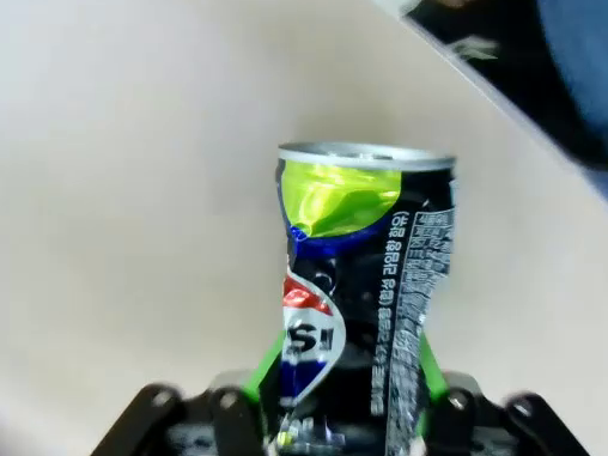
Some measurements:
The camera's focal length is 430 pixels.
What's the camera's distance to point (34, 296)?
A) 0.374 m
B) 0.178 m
B
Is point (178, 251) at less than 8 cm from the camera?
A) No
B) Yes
A
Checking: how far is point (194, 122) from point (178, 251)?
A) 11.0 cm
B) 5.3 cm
B
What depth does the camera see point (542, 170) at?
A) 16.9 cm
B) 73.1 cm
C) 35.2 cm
A
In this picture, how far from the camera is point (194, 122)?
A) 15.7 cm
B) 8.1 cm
A
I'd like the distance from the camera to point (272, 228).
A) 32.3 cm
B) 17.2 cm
B
